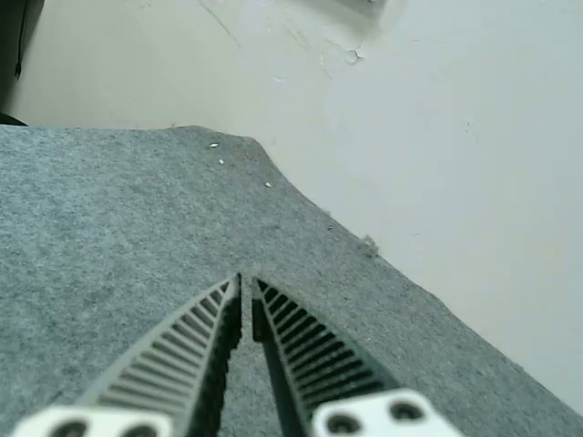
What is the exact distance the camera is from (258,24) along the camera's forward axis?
0.52 metres

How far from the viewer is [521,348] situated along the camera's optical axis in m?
0.44

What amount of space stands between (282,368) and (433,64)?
423 millimetres

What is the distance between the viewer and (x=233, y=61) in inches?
21.73

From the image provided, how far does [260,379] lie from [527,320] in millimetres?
332

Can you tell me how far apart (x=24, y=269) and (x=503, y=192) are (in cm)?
42.6

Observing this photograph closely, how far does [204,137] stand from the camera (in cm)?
46.2

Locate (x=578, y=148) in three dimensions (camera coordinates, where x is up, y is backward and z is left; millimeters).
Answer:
(70, -387, -272)

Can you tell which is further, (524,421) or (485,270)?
(485,270)

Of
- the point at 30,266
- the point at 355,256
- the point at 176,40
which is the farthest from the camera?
the point at 176,40

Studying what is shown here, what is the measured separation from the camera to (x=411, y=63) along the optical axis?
0.45 m

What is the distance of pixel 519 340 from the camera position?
0.45 metres

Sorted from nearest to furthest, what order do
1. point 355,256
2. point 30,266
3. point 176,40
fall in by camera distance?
point 30,266
point 355,256
point 176,40

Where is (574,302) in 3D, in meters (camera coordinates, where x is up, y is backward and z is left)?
(-0.080, -0.415, -0.287)

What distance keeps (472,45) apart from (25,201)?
41.8 cm

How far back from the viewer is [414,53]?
1.447ft

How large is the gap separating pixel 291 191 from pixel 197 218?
0.15 m

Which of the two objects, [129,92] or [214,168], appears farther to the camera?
[129,92]

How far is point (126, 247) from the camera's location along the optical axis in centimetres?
28.3

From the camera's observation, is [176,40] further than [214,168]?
Yes

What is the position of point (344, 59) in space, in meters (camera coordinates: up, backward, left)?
(0.190, -0.480, -0.064)

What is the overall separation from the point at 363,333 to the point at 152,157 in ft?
0.80

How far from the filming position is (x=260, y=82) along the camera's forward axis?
1.776 feet
